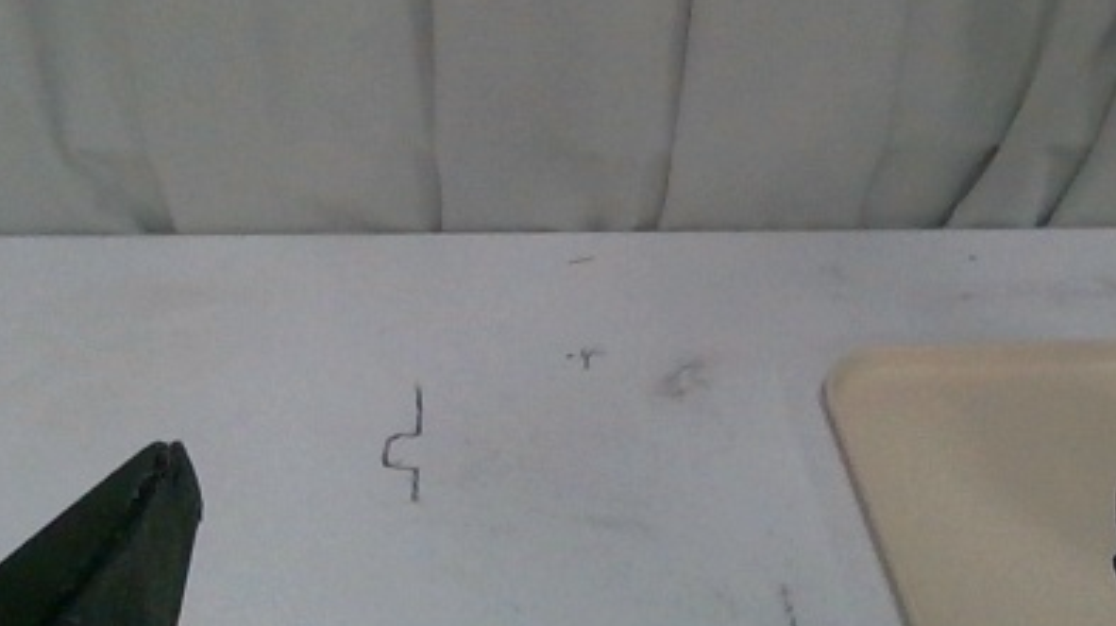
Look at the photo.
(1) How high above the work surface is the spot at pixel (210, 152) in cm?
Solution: 6.5cm
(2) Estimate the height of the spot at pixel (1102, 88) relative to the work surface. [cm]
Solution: 9.4cm
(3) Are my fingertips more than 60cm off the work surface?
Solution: no
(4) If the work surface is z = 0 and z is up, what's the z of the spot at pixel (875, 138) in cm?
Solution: 6.9cm
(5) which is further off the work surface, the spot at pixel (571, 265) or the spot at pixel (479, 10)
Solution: the spot at pixel (479, 10)
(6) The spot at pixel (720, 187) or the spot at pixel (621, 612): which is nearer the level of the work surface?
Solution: the spot at pixel (621, 612)
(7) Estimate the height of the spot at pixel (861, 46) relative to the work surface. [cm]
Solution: 12.4cm
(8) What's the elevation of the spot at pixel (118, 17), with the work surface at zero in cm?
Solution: 14.1cm
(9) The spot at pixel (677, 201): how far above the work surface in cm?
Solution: 2.7cm
